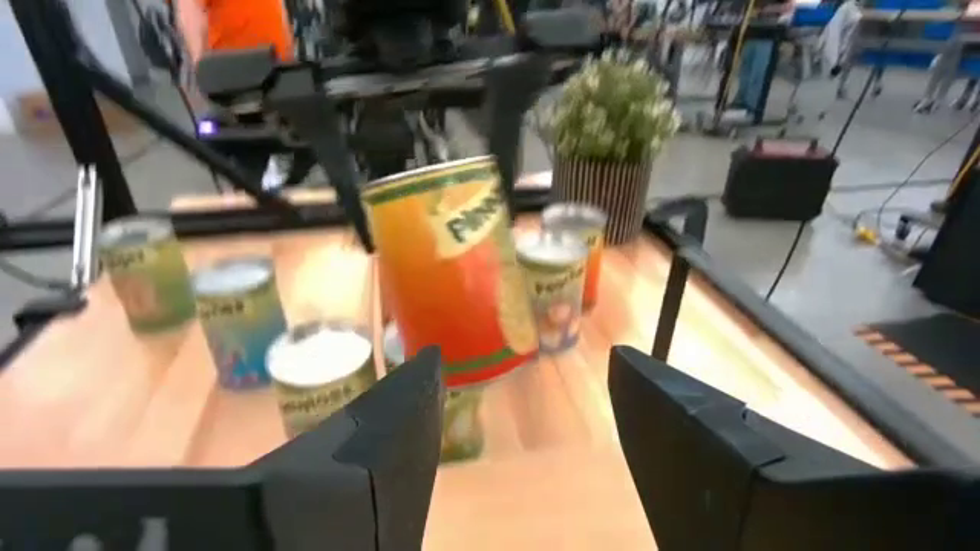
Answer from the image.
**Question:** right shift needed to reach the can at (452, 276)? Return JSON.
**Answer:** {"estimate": false}

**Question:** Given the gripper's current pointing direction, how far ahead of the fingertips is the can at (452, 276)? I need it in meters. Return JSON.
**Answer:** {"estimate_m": 0.099}

